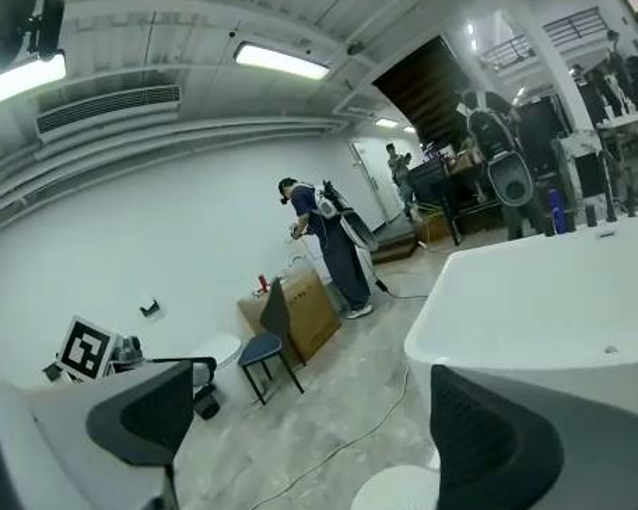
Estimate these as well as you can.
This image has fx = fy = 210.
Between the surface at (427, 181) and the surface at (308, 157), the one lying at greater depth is the surface at (308, 157).
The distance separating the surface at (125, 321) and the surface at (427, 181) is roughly 3.93 m.
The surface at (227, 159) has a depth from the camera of 2.46 m.
